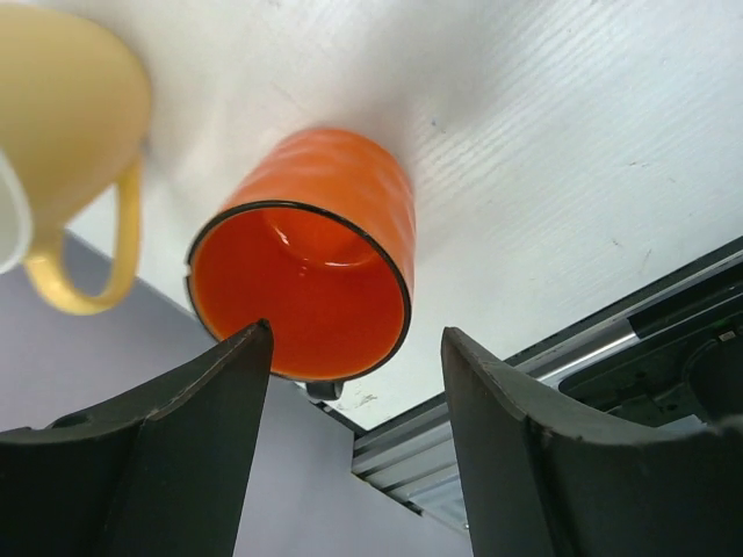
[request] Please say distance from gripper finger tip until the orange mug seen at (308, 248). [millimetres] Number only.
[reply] 116
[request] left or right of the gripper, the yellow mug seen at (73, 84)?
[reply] left
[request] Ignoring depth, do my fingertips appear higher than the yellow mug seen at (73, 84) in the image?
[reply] no
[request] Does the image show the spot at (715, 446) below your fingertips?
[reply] yes
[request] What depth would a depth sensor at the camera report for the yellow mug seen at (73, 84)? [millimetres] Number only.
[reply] 165
